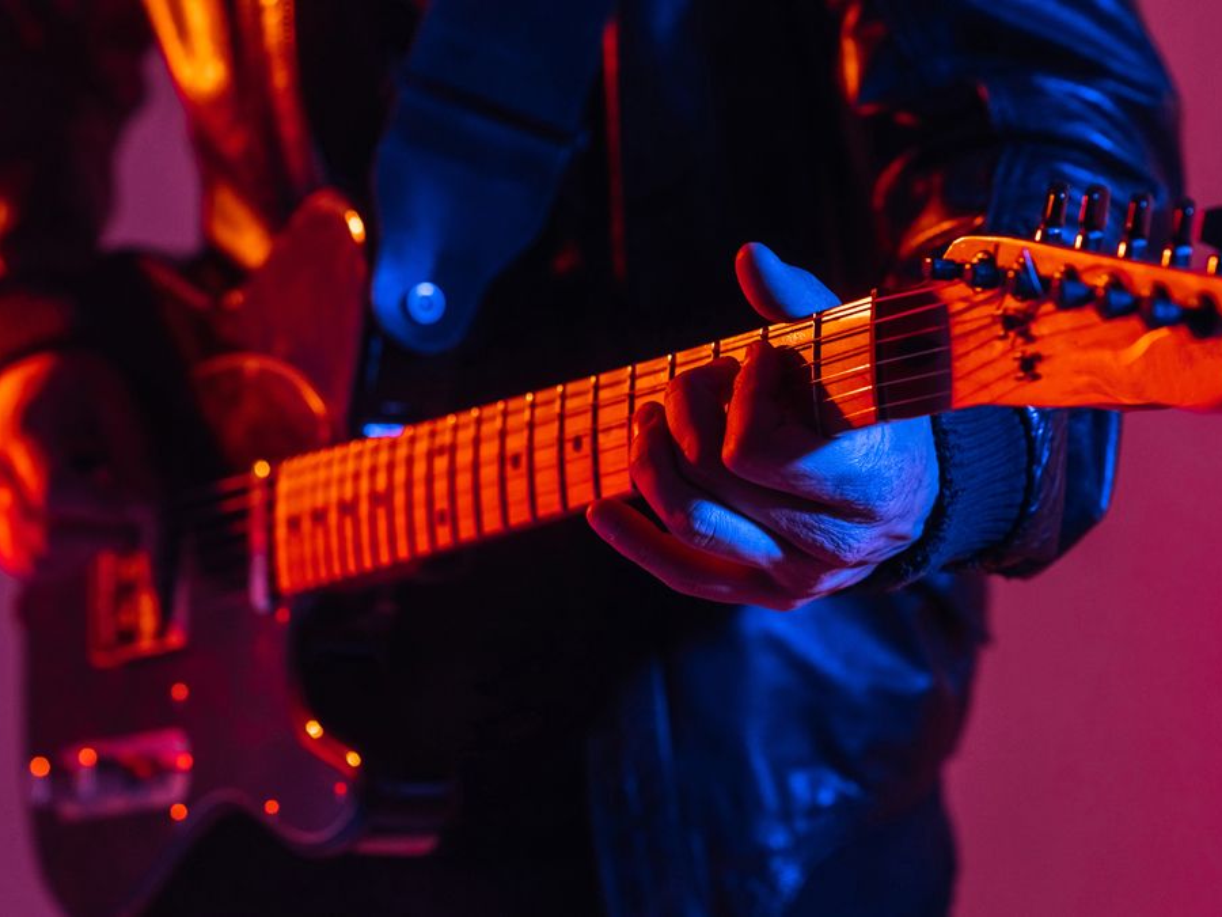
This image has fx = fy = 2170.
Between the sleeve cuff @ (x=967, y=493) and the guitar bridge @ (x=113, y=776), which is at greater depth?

guitar bridge

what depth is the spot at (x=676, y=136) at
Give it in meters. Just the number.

1.375

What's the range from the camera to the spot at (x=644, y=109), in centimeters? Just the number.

137.5

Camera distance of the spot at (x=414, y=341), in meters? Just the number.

1.382

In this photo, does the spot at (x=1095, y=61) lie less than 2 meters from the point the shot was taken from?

Yes

